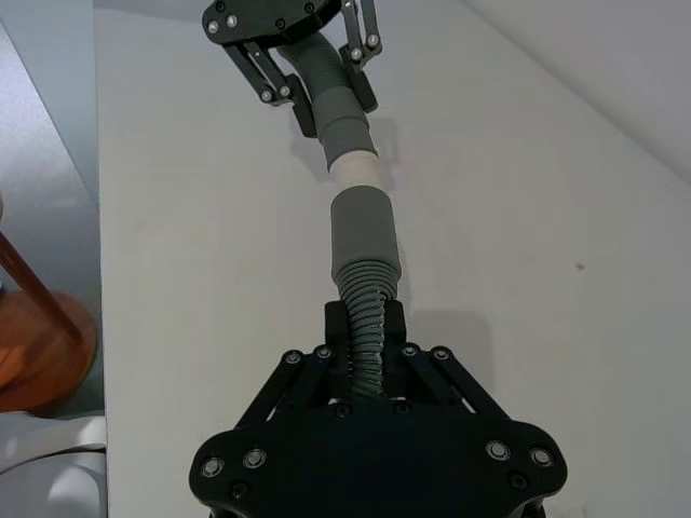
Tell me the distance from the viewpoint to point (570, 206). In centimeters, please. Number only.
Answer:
31.9
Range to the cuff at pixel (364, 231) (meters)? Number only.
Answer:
0.176
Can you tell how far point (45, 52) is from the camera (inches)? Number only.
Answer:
26.3
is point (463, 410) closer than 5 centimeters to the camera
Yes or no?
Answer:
No
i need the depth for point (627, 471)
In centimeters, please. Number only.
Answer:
21.1
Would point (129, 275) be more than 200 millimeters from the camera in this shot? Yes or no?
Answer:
Yes
